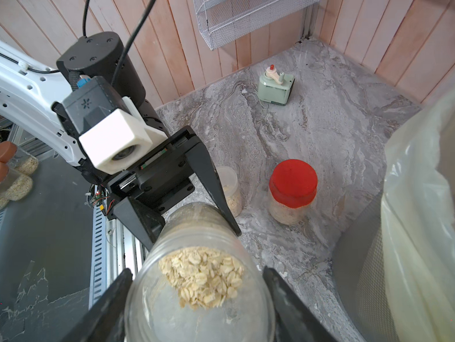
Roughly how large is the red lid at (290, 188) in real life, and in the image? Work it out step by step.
Physical size ~ 7.1 cm
Opposite edges: (283, 204), (304, 162)
Apparent size = sqrt((304 - 283)**2 + (204 - 162)**2) = 47 px
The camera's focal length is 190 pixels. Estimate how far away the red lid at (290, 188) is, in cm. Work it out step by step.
Depth = focal length * physical size / apparent size = 190 * 7.1 / 47 = 28.7 cm
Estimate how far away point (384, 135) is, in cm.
43.1
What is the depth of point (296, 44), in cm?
67.3
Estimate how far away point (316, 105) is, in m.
0.517
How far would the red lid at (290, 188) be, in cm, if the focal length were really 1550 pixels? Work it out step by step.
Depth = focal length * physical size / apparent size = 1550 * 7.1 / 47 = 234.1 cm
